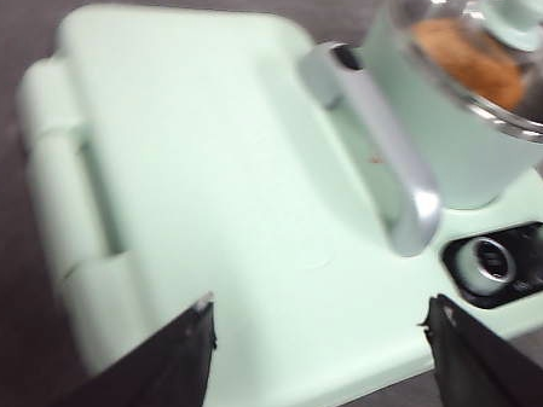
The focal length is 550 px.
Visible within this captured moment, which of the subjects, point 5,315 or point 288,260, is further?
point 5,315

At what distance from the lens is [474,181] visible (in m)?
0.358

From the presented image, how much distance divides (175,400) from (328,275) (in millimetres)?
183

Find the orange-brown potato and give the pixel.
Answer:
(472,62)

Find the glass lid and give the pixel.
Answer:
(538, 87)

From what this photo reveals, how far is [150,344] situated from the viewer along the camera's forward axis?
101mm

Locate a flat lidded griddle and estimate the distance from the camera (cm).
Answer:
(207, 146), 30.2 cm

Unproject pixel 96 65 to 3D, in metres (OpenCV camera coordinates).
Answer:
(-0.095, -0.076, 0.310)

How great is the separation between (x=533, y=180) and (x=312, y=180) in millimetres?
227

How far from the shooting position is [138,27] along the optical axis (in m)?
0.341

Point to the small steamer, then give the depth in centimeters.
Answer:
(460, 140), 33.1 centimeters

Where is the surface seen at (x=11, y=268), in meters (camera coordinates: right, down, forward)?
(-0.143, 0.036, 0.322)

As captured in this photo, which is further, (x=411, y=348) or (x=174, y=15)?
(x=174, y=15)

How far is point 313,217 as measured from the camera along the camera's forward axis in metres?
0.295

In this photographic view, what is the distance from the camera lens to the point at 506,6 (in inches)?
13.21

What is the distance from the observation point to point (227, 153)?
0.304m

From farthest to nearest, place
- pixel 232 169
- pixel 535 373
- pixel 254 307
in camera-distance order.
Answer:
pixel 232 169
pixel 254 307
pixel 535 373

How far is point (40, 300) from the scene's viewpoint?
1.041 ft

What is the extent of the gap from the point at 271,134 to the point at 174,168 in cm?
6.5

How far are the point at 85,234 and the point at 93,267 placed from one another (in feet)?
0.066

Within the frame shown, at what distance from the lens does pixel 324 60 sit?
1.066 feet
